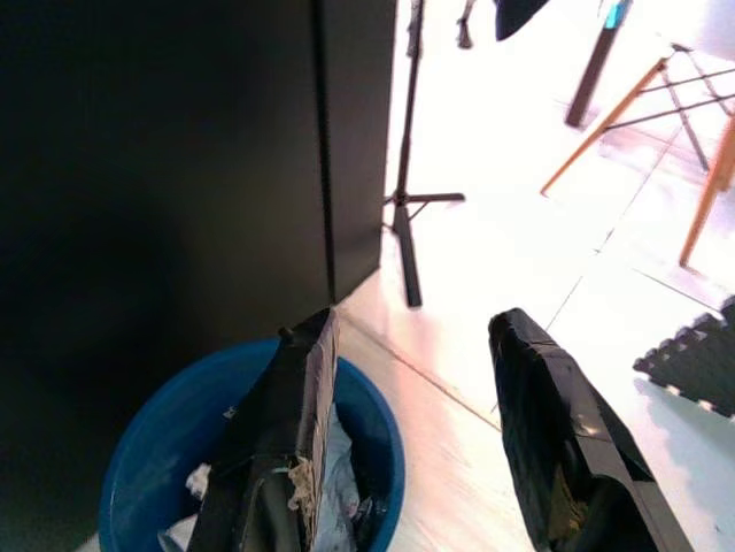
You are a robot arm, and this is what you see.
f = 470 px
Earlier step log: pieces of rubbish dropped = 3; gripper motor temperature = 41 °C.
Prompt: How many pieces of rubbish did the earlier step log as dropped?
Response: 3 pieces

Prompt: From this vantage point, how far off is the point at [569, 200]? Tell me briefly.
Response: Somewhere near 43.9 inches.

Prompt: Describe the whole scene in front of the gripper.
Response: The two dark gripper fingers reach down over a pale floor, with the left one above a round blue bin that has some rubbish in it. A large black panel or cabinet stands on the left, with a black stand just beyond it. On the right are some wooden chair legs with thin dark struts and part of a dark mat with a jagged edge.

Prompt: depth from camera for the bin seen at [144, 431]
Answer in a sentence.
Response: It's roughly 18.4 inches from the lens.

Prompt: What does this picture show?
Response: It shows a gripper's two dark fingers above a pale floor, beside a blue bin and a tall black panel, with a stand and chair legs in the background.

